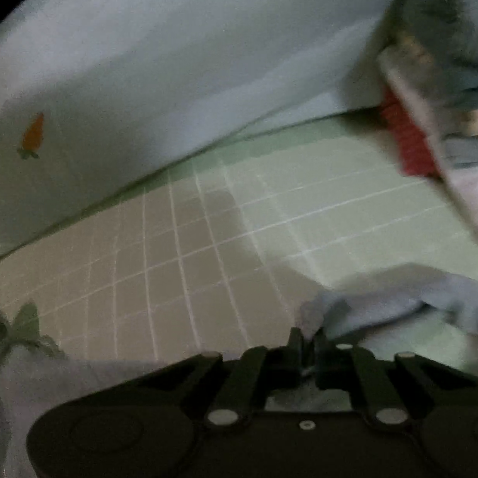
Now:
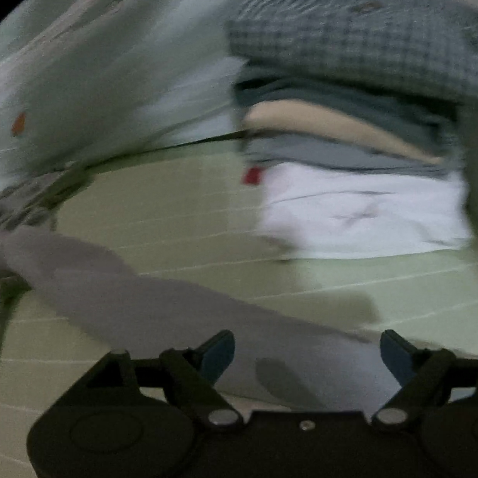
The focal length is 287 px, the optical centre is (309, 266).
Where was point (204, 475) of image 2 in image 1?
on the gripper
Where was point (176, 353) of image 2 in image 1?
on the gripper
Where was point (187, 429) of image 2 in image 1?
on the gripper
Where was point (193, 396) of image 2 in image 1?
on the gripper
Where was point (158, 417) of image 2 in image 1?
on the gripper
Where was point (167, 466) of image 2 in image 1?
on the gripper
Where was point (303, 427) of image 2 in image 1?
on the gripper
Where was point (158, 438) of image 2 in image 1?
on the gripper
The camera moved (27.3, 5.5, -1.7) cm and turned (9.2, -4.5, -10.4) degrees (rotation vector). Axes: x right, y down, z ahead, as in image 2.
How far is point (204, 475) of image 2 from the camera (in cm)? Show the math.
Match in image 1: it moves with the camera, so can't triangulate
Estimated depth ≈ 3.8 cm
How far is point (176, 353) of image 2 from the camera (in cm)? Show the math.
Match in image 1: it moves with the camera, so can't triangulate
Estimated depth ≈ 8.7 cm
